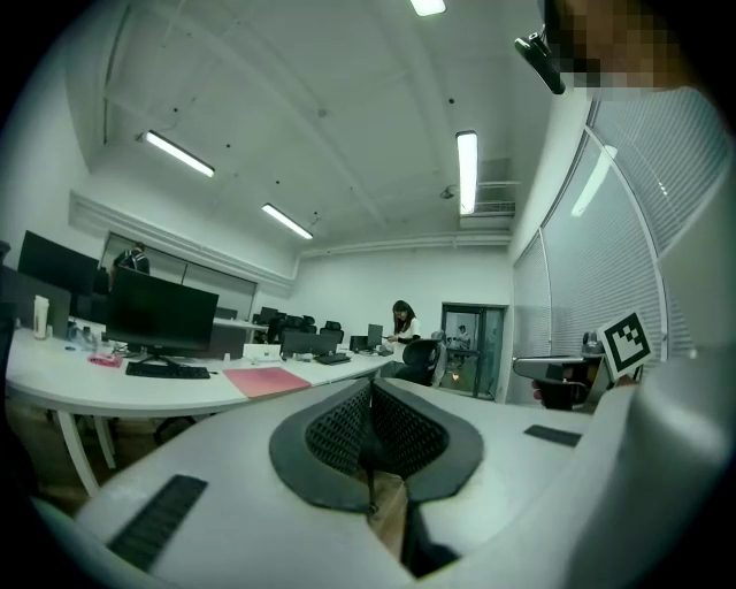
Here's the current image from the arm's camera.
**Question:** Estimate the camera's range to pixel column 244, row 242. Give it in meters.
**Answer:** Roughly 3.43 metres.

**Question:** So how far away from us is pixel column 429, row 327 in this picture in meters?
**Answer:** Roughly 3.08 metres.

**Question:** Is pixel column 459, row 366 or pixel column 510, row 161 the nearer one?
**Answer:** Pixel column 510, row 161.

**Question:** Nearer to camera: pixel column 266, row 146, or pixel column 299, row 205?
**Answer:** Pixel column 266, row 146.

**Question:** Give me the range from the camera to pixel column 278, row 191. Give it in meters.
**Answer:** Roughly 2.91 metres.

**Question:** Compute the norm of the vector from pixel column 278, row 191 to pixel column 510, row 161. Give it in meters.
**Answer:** Roughly 3.99 metres.

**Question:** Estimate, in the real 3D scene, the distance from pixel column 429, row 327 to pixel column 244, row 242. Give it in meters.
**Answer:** Roughly 4.40 metres.

